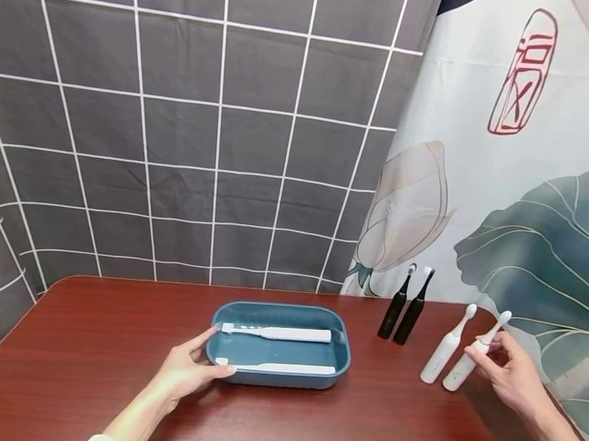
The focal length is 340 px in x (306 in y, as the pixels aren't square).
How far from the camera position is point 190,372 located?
45.6 centimetres

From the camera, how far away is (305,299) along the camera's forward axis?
79.3 cm

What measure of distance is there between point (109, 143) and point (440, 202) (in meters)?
0.622

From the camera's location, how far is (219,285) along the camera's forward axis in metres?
0.766

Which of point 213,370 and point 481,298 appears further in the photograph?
point 481,298

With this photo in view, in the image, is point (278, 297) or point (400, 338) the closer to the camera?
point (400, 338)

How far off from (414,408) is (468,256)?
1.217ft

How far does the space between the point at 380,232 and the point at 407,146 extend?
8.06 inches

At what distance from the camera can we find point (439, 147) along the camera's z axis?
0.626 m

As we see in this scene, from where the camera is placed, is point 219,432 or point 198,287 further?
point 198,287

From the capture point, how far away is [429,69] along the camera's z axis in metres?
0.560

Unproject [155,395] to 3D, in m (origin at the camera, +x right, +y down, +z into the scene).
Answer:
(-0.179, 0.249, 0.417)

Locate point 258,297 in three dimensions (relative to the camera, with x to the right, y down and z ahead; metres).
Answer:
(-0.084, 0.199, 0.783)

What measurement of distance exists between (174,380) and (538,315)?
2.262 ft

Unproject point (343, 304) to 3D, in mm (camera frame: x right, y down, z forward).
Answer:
(116, 219, 801)

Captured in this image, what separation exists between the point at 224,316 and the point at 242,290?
0.142 metres

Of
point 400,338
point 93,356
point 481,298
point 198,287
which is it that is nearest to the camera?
point 93,356

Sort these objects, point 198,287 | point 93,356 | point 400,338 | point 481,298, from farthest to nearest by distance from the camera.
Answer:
1. point 481,298
2. point 198,287
3. point 400,338
4. point 93,356

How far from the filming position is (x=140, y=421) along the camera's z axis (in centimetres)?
39.4

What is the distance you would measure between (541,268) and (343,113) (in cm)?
52.7

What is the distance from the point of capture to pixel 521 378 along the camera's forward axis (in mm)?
485

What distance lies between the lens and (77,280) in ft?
2.336

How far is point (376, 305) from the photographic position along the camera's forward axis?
2.632 ft
